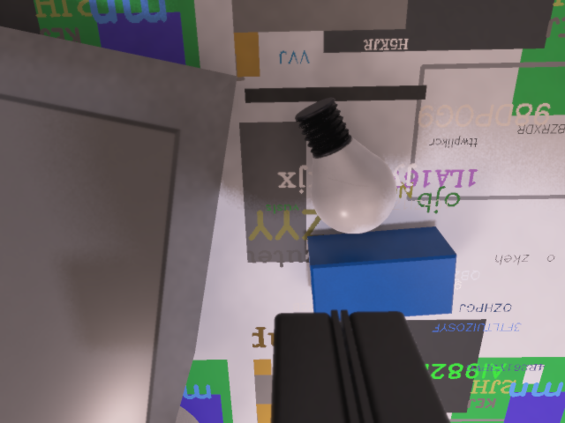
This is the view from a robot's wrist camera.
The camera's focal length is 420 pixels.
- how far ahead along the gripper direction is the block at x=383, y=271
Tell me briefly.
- Approximately 6.4 cm.
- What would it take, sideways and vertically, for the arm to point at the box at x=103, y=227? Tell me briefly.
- I'd say 5.0 cm left and 3.5 cm up.
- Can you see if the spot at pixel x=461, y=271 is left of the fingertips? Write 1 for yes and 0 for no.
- 0
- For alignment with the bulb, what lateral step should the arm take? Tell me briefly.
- Estimate: 0.9 cm right.
